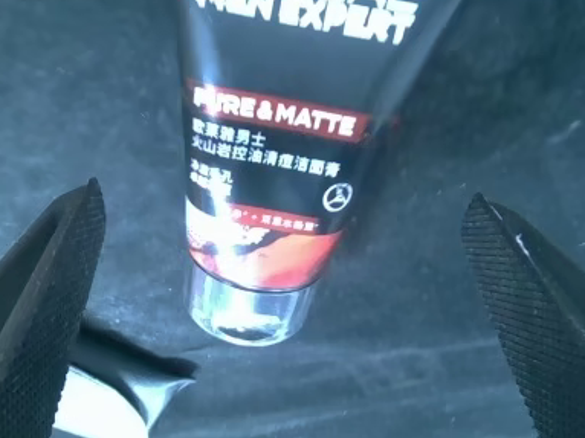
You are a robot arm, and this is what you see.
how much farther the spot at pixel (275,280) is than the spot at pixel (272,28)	2.9 cm
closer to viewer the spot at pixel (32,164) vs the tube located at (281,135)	The tube located at (281,135)
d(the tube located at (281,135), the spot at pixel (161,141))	5.5 cm
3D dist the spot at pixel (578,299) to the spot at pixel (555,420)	2.3 cm
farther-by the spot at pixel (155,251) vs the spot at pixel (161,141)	4.5 cm
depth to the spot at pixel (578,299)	9.6 cm
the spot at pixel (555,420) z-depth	9.4 cm
